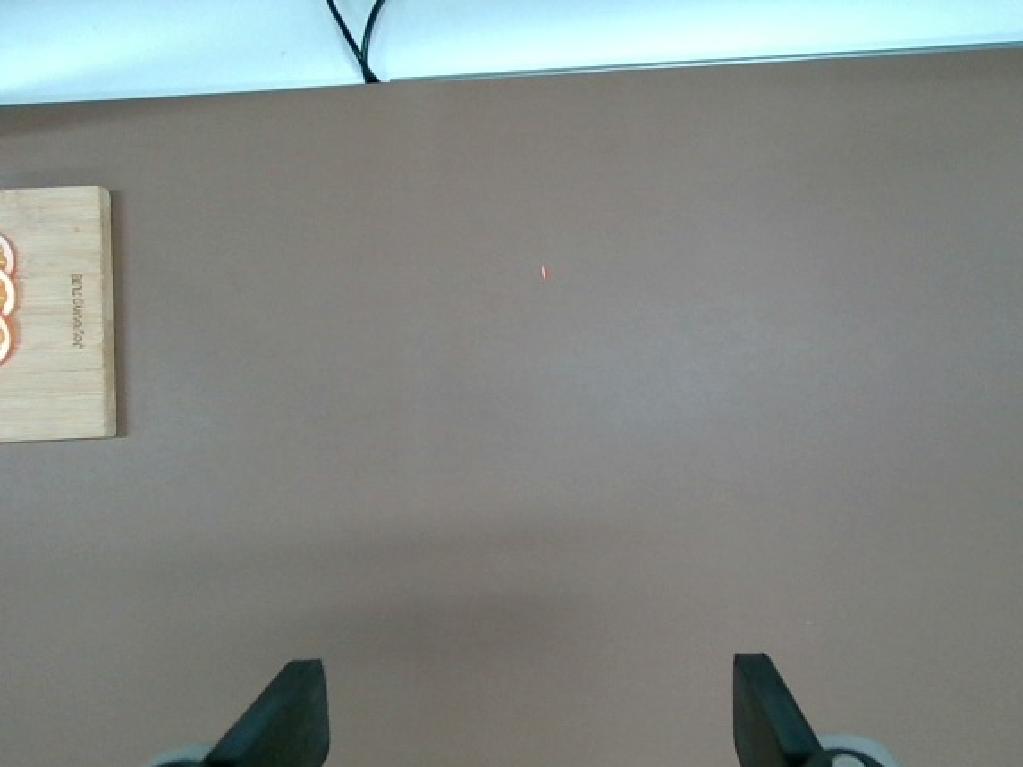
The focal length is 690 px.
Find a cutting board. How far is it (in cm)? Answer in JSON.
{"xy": [58, 317], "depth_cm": 64.2}
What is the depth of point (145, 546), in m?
0.654
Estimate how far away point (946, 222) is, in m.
0.655
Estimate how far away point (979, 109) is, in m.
0.658
